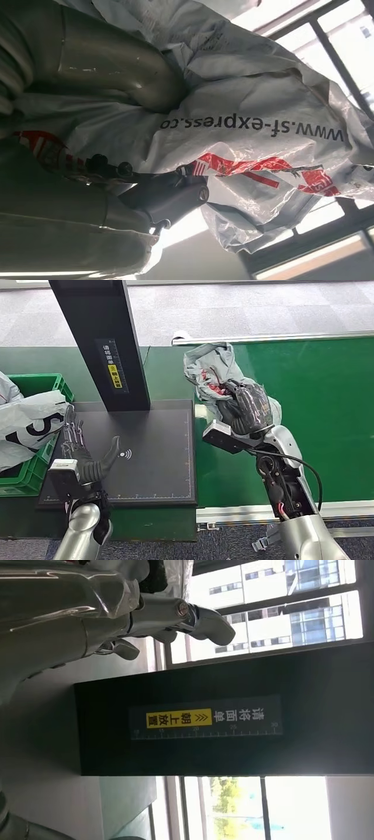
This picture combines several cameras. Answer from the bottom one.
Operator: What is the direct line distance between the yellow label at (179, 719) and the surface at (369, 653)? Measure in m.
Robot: Roughly 0.222 metres.
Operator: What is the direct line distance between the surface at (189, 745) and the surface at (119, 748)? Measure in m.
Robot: Roughly 0.103 metres.
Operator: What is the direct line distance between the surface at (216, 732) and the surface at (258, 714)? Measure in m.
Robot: Roughly 0.055 metres.
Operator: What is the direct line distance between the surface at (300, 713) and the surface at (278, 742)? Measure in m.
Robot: Roughly 0.041 metres.
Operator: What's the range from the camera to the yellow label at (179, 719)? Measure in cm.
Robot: 32.9 centimetres, roughly.
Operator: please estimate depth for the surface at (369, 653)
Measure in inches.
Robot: The camera is 10.9 inches from the surface at (369, 653).
